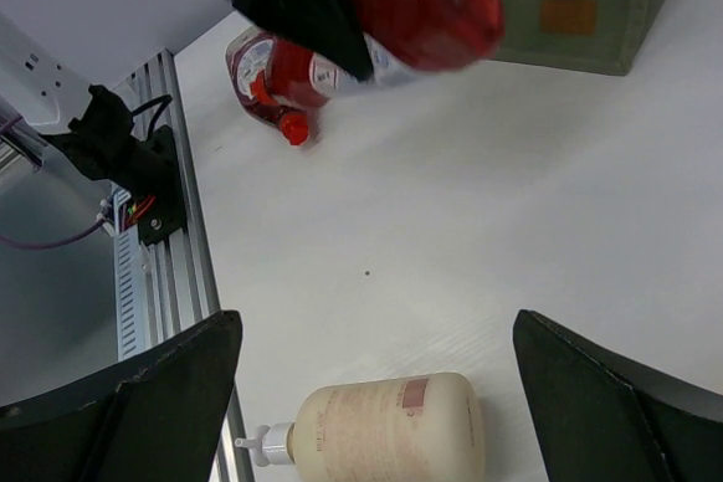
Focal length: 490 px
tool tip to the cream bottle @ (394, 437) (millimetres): 170
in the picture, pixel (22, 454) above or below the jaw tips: below
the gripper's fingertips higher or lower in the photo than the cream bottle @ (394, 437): higher
